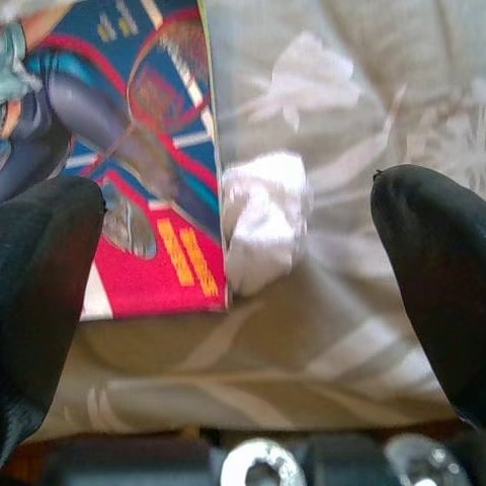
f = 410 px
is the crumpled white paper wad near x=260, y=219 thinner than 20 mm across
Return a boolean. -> false
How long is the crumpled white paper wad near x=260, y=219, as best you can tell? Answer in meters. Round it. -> 0.05 m
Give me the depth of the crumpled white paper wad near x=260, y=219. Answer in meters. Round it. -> 0.16 m
